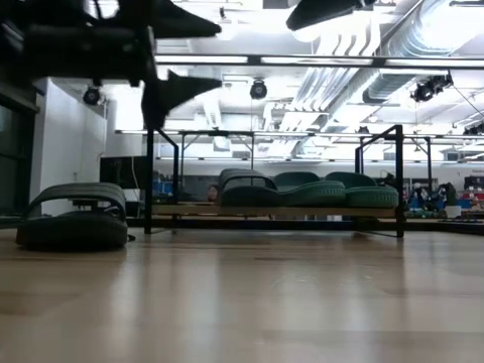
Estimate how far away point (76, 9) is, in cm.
36.9
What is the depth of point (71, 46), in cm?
34.4
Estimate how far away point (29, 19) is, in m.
0.365
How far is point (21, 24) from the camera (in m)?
0.358
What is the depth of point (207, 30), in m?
0.346
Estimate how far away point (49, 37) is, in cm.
34.2
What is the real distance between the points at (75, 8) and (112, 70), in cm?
8.4
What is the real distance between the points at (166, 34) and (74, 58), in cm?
10.5
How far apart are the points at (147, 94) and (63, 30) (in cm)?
11.1
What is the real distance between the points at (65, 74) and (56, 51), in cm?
2.5
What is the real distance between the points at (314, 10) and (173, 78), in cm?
18.5
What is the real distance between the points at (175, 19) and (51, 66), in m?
0.142
